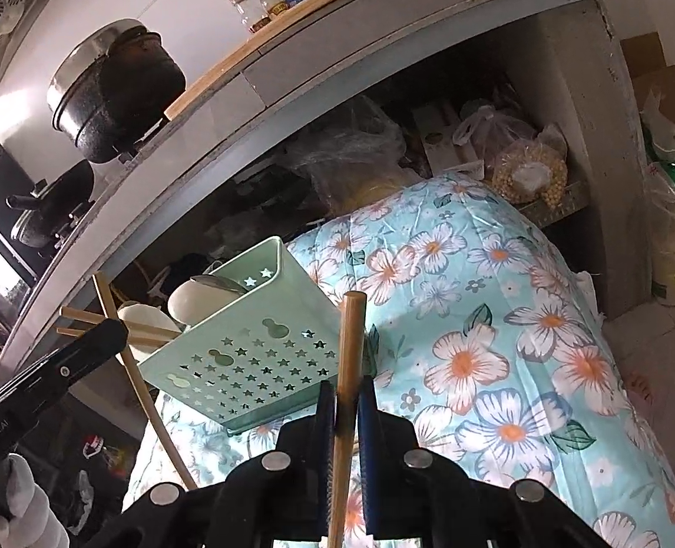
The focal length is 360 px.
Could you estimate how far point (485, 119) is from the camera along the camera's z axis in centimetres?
61.1

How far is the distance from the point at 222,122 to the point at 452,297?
0.335 m

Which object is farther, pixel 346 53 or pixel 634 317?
pixel 634 317

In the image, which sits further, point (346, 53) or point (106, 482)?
point (106, 482)

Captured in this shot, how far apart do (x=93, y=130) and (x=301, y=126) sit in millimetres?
414

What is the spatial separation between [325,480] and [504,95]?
83.1 cm

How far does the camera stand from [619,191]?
477 mm

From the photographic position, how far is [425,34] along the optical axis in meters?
0.364

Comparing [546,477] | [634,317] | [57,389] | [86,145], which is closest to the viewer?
[57,389]

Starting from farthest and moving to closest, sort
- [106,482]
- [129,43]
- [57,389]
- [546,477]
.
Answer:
[106,482] > [129,43] > [546,477] > [57,389]

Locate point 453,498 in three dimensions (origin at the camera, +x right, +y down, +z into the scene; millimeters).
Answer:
(24, 46, 61)

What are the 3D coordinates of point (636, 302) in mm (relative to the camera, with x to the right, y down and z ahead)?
(687, 50, 622)

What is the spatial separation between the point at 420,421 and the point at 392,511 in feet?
0.662

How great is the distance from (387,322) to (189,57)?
935mm

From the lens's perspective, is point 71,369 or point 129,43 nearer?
point 71,369

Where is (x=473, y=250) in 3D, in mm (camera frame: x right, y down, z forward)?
(133, -25, 340)

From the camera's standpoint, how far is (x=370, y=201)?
2.294 feet

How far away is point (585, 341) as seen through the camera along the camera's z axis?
21.8 centimetres

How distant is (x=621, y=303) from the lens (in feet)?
2.041

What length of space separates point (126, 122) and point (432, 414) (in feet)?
2.189

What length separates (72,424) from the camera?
3.702 ft

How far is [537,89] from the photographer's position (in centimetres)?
50.6

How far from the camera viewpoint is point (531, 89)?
0.531m
